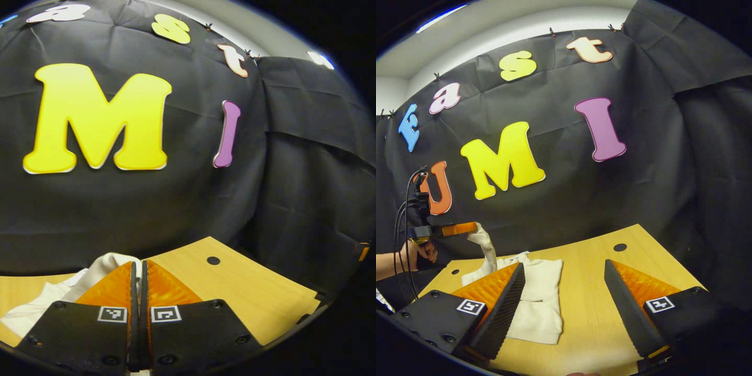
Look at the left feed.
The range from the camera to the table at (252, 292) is 41.8 centimeters.
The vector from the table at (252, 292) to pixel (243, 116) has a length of 74.7 centimeters.
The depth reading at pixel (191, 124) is 47.1 centimeters.
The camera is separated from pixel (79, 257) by 34.1 centimeters.
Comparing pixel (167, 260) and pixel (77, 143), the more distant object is pixel (167, 260).
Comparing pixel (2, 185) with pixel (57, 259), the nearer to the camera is pixel (2, 185).
